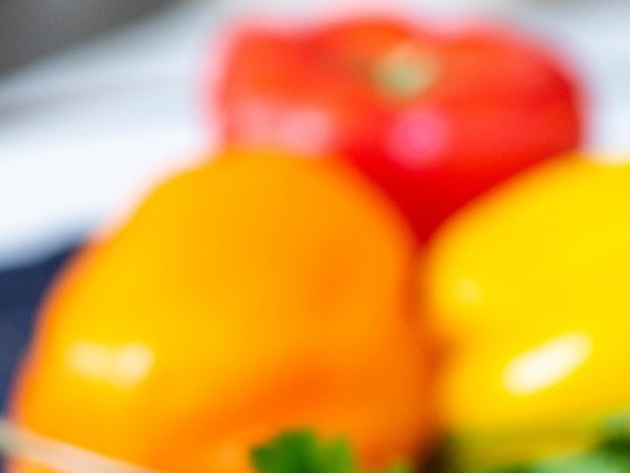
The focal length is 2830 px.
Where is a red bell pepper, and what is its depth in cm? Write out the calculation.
Location: (399, 103)
Edges: (212, 77), (580, 127)
Size in the image = √((580 - 212)² + (127 - 77)²) = 371 px
Physical size ≈ 9.3 cm
Distance from the camera = focal length × physical size / size in the image = 2830 × 9.3 / 371 = 70.9 cm
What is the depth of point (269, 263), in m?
0.563
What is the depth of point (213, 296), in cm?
55.6
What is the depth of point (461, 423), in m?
0.583
